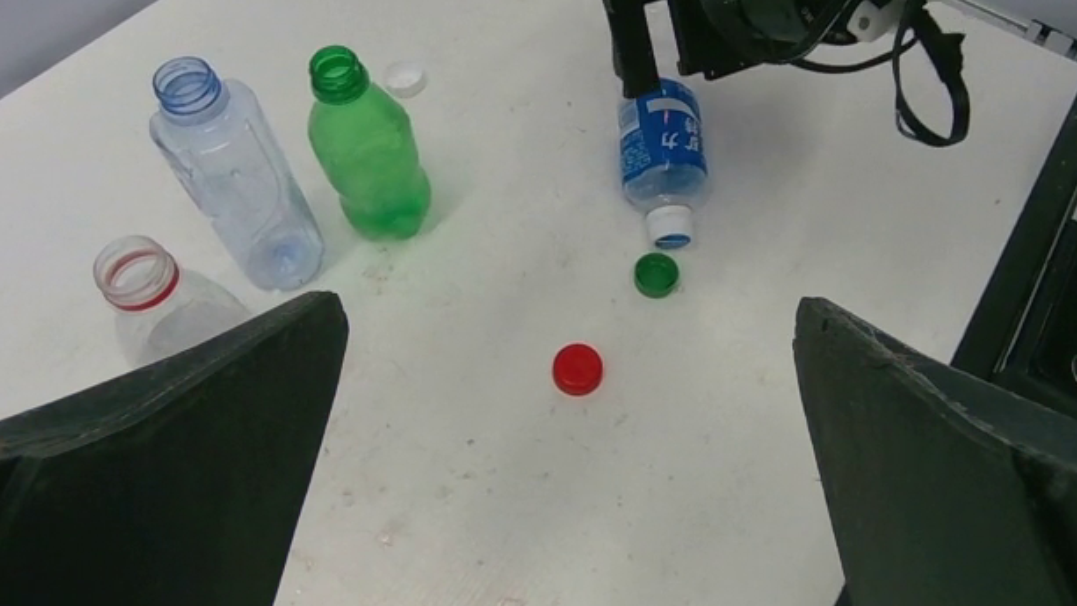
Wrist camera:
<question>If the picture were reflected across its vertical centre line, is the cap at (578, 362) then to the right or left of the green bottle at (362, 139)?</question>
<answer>Left.</answer>
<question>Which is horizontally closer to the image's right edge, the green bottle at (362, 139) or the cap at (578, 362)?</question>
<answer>The cap.</answer>
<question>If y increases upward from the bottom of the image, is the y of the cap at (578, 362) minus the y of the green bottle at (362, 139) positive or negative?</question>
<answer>Negative.</answer>
